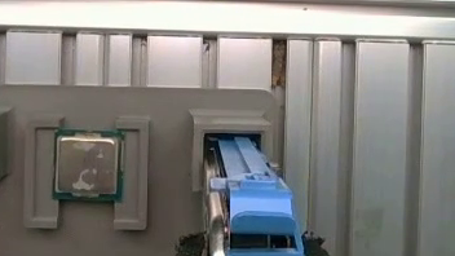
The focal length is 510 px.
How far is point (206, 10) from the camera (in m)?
0.291
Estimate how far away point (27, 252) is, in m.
0.278
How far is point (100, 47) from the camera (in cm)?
28.9
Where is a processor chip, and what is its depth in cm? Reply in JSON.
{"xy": [87, 157], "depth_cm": 26.7}
